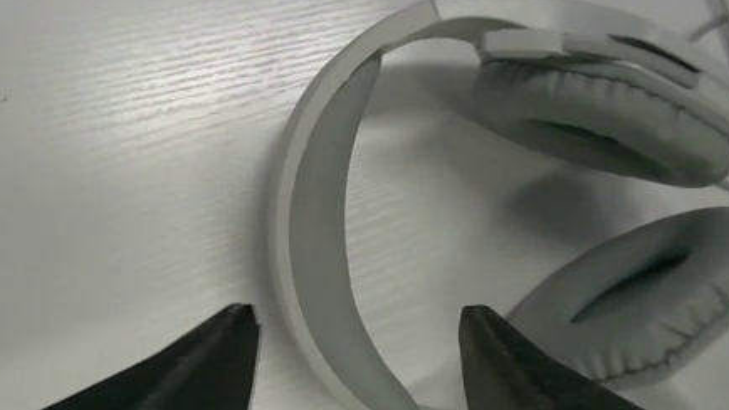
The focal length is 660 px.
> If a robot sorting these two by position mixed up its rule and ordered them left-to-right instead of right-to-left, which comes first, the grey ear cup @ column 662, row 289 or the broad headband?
the broad headband
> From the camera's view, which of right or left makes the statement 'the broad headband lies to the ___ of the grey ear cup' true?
left
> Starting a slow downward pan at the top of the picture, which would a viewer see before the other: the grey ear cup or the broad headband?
the broad headband
